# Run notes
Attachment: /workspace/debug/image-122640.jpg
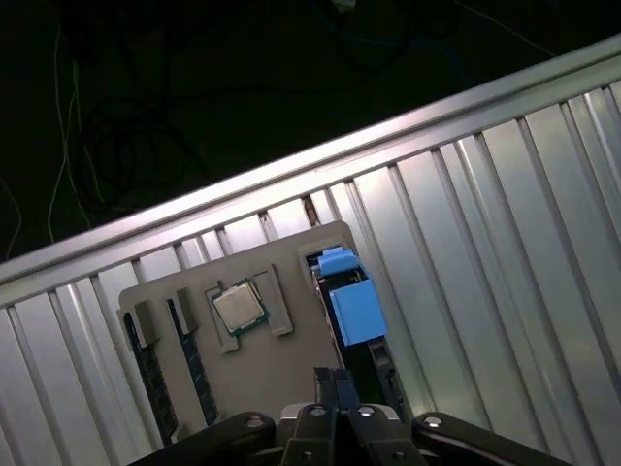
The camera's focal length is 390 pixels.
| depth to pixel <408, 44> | 112.1 cm |
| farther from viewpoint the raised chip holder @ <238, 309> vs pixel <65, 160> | pixel <65, 160> |
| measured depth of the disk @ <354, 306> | 17.2 cm |
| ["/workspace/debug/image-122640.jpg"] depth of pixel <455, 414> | 33.1 cm |
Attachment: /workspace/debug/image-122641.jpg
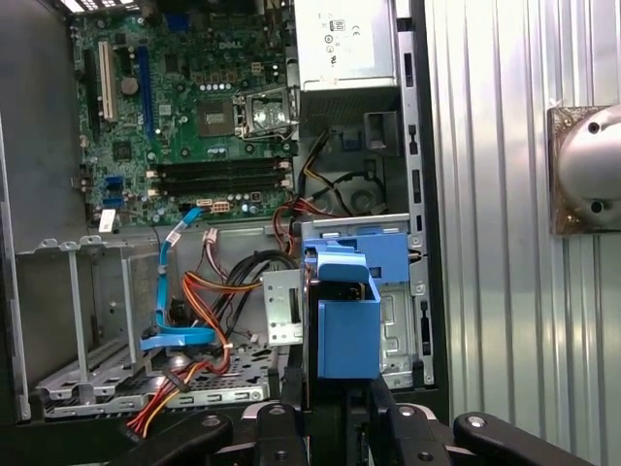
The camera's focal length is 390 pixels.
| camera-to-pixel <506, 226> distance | 48.1 cm |
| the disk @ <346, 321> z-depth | 12.2 cm |
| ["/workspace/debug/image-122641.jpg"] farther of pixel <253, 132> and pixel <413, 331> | pixel <253, 132> |
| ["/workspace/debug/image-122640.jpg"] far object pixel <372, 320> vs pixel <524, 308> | pixel <524, 308> |
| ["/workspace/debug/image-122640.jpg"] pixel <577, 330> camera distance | 33.0 cm |
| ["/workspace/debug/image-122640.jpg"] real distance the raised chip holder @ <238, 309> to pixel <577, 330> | 29.2 cm |
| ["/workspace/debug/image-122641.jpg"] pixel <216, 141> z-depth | 44.4 cm |
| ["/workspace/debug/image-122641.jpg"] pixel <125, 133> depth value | 44.0 cm |
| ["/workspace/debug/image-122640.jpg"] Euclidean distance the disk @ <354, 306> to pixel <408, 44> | 115.6 cm |
